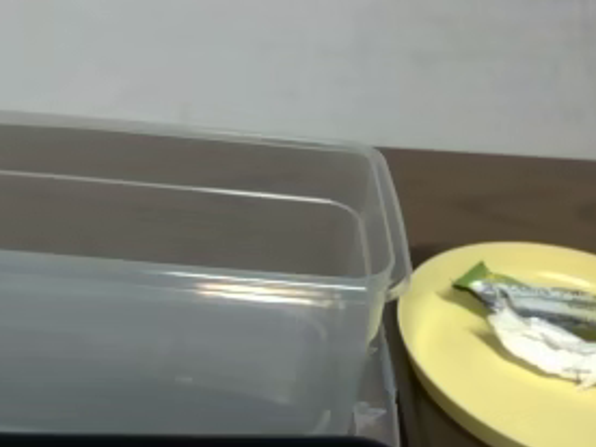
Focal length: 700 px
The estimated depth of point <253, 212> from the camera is 37.9 cm.
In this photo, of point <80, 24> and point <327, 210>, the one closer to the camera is point <327, 210>.
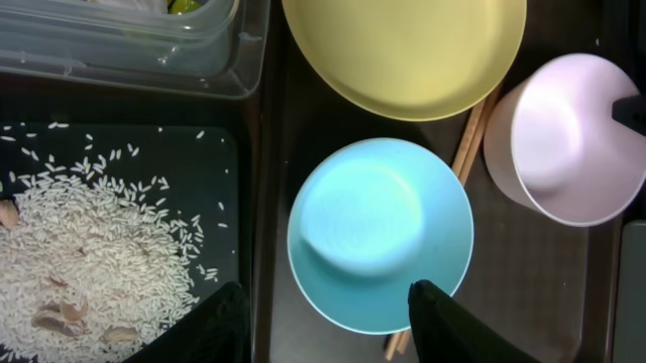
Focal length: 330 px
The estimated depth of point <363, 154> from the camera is 22.3 cm.
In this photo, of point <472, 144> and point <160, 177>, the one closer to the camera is point <160, 177>.
